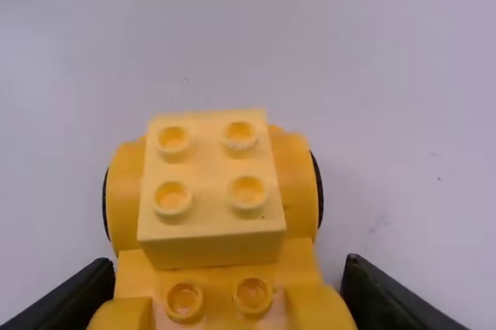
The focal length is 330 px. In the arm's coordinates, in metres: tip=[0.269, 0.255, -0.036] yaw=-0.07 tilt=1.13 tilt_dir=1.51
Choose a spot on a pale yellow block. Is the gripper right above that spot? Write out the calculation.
Pale yellow block: pixel (212, 231)
Spot straight below the gripper: (228, 275)
Gap right in the image: about -0.003 m
Gap up in the image: about -0.001 m
Image right, in the arm's axes = (cos(yaw), sin(yaw)) = (cos(-0.07), sin(-0.07)) = (0.998, -0.070)
Image up, in the arm's axes = (-sin(yaw), cos(yaw)) = (0.070, 0.998)
Move = gap right * image right + gap up * image up = -0.003 * (0.998, -0.070) + (-0.001) * (0.070, 0.998) = (-0.003, -0.001) m
New position = tip + move = (0.269, 0.255) + (-0.003, -0.001) = (0.266, 0.254) m
Length of the move = sqrt((-0.003)^2 + (-0.001)^2) = 0.003 m
Lined up (within 0.02 m)? 0.003 < 0.02, so yes
